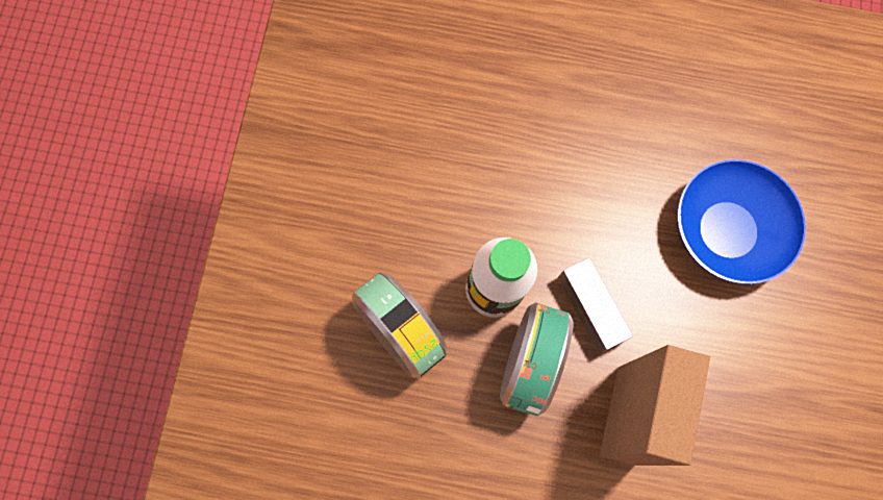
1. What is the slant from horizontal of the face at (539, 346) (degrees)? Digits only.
4
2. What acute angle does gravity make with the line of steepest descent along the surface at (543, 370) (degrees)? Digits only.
71
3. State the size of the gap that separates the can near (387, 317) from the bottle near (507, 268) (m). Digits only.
0.045
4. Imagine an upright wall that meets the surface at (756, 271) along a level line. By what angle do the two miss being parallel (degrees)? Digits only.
48
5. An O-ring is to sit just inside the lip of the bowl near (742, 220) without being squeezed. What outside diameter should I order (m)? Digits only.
0.107
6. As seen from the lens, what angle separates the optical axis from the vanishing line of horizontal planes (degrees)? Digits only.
75
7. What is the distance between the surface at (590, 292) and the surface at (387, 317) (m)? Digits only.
0.179
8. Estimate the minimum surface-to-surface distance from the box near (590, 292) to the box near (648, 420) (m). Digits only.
0.016
